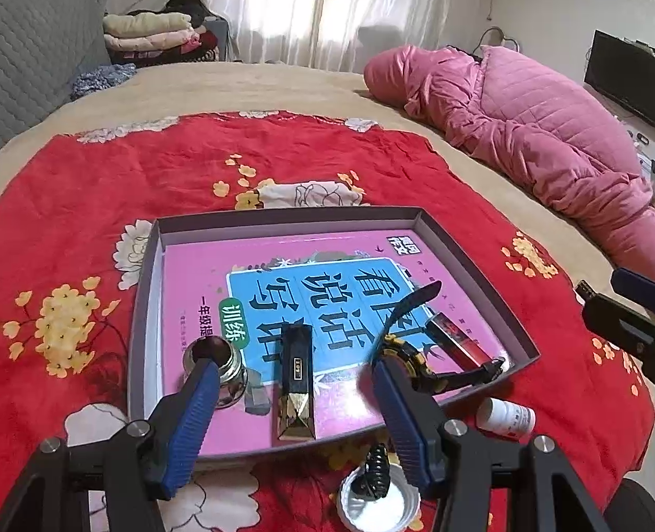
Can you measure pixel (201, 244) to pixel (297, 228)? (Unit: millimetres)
That's roughly 100 millimetres.
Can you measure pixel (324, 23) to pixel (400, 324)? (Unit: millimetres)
That's roughly 2791 millimetres.
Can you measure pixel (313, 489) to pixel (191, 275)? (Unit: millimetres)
That's roughly 200 millimetres.
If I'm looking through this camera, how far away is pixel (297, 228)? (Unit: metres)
Close to 0.334 metres.
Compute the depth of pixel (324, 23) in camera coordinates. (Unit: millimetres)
Looks like 2120 millimetres.
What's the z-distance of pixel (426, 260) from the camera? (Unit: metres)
0.342 metres, roughly.
